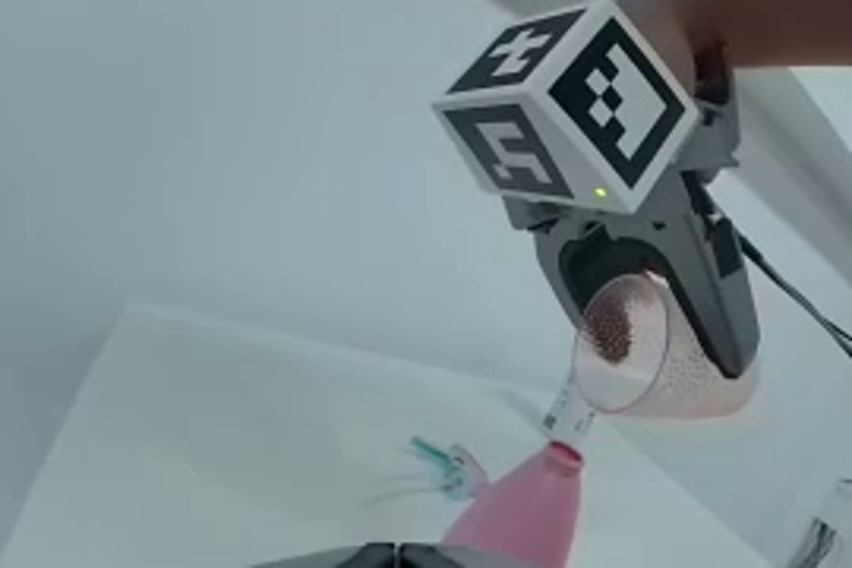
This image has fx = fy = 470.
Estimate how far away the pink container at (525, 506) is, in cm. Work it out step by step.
Real size ≈ 6.1 cm
Edge pixels: (480, 488), (578, 510)
Size in the image = √((578 - 480)² + (510 - 488)²) = 100 px
Distance = focal length · real size / size in the image = 470 · 6.1 / 100 = 28.7 cm
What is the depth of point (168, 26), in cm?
51.2
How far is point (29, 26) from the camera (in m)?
0.46
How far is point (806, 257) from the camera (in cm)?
101.4
